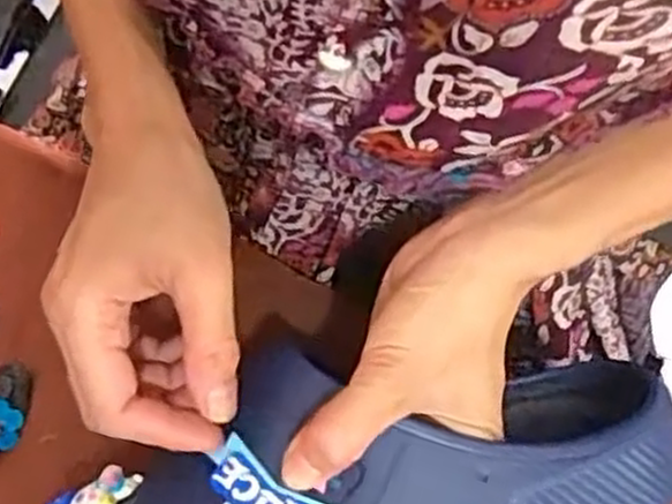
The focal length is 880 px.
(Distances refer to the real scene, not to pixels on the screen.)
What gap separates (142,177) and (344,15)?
0.091 metres

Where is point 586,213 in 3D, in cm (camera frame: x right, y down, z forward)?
(9.5, -1.4, 34.1)

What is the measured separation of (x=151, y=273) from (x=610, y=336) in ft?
0.974

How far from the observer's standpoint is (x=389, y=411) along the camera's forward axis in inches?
12.11

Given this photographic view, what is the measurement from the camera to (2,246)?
1.497 ft

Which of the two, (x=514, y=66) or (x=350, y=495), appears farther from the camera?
(x=350, y=495)

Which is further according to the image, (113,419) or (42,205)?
(42,205)

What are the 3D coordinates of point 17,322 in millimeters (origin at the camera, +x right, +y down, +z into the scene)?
(-163, 36, 442)

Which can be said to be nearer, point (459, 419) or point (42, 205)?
point (459, 419)

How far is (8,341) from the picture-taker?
439 millimetres

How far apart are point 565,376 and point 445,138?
0.141 metres

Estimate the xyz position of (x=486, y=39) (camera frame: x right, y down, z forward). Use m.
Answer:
(0.046, -0.064, 0.277)

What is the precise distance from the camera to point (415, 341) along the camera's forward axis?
314 mm

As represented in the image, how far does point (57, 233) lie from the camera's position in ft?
1.492

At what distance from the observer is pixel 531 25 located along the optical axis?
0.265m

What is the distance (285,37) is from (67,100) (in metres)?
0.287

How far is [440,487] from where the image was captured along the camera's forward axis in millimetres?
318

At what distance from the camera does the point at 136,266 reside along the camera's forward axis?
0.311 m

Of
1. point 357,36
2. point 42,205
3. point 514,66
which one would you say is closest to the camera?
point 514,66

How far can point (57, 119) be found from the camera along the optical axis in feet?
1.944

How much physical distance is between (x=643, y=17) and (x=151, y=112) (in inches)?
6.66

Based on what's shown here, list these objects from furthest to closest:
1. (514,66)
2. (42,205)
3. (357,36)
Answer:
1. (42,205)
2. (357,36)
3. (514,66)

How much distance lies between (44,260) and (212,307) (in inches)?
6.89
